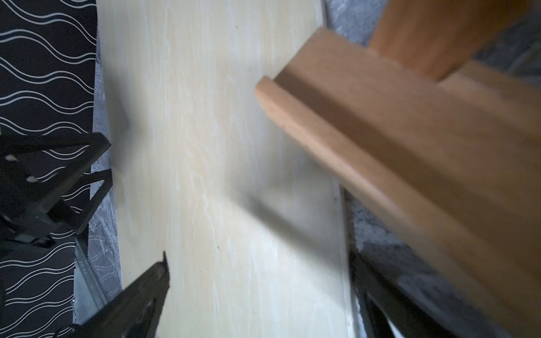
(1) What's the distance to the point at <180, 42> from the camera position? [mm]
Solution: Roughly 157 mm from the viewpoint.
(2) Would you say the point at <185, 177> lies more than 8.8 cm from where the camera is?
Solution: yes
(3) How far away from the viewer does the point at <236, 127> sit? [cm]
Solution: 12.6 cm or so.
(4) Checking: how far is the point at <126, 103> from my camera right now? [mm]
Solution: 221 mm.
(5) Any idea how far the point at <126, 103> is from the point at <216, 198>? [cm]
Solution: My estimate is 17.3 cm.
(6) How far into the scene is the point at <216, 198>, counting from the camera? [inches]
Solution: That's 5.6 in.
